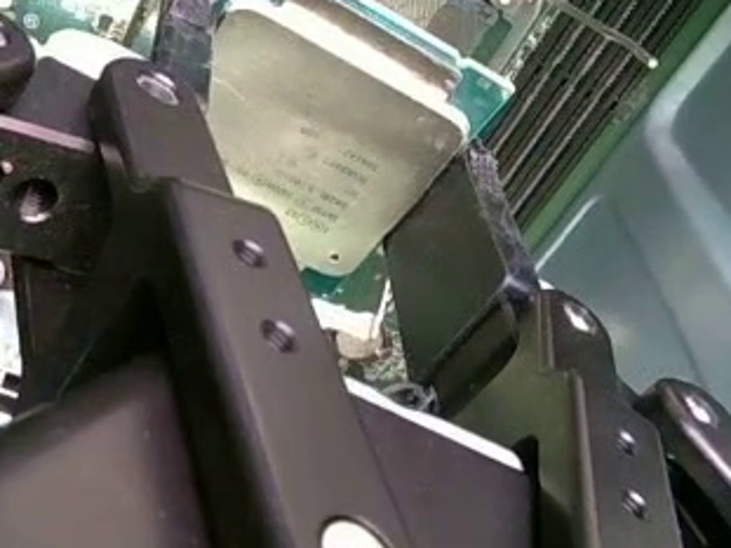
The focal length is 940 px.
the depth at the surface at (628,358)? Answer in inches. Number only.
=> 11.7
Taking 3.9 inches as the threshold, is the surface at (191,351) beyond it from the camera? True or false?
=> False.
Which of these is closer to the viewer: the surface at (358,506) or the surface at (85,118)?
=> surface at (358,506)
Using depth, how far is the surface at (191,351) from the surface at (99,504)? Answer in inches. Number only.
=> 0.7
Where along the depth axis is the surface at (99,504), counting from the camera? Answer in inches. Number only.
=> 2.6
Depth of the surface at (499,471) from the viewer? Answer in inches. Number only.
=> 3.9
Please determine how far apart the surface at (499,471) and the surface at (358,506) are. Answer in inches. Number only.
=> 1.3
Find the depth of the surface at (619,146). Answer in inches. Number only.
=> 13.4
